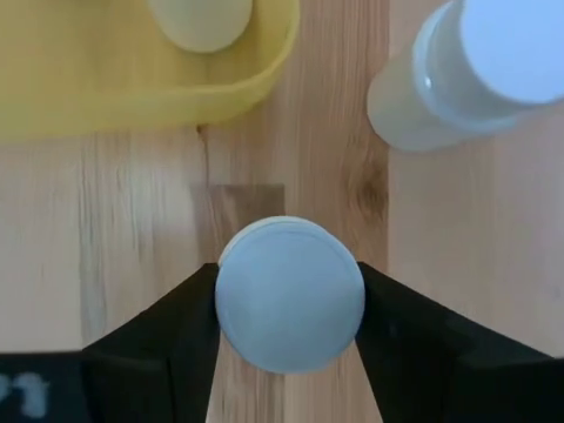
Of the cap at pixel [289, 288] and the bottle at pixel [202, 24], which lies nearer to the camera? the cap
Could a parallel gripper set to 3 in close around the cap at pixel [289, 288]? yes
